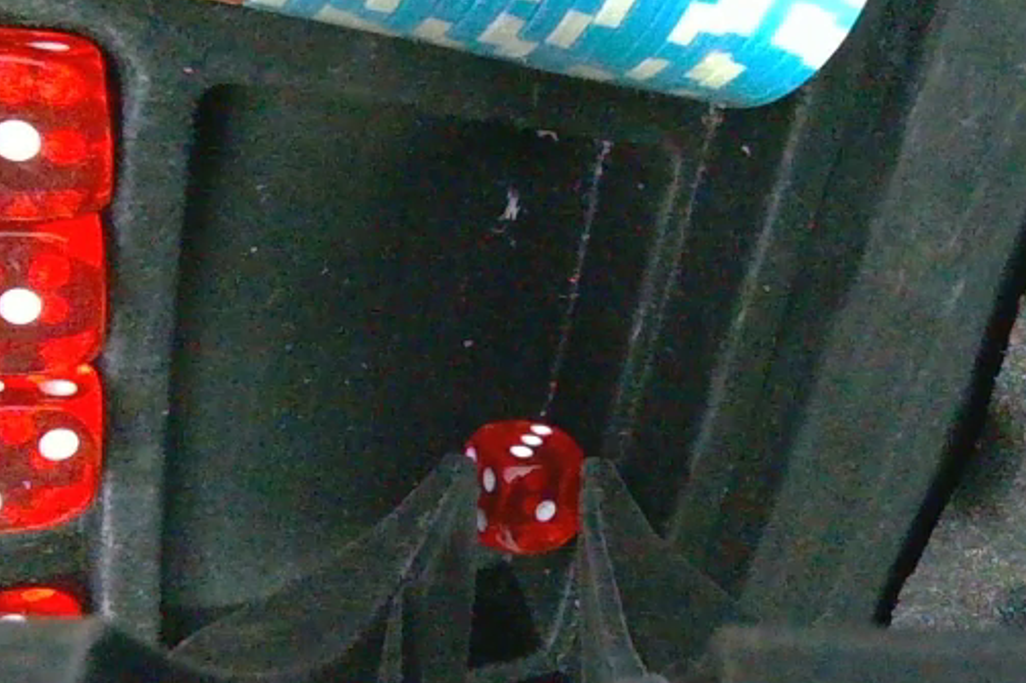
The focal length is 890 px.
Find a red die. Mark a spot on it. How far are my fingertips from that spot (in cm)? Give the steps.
Where the fingertips would meet: at (524, 474), depth ≈ 14.9 cm
Red die: at (5, 86), depth ≈ 8.7 cm
Forward = object depth - fingertip depth = 8.7 - 14.9 = -6.2 cm
Right of the fingertips ≈ -4.9 cm
Down from the fingertips ≈ -4.6 cm
Distance = √(forward² + right² + down²) = √((-6.2)² + (-4.9)² + (-4.6)²) = 9.1 cm
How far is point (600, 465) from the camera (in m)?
0.135
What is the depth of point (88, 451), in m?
0.107
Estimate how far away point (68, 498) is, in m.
0.107
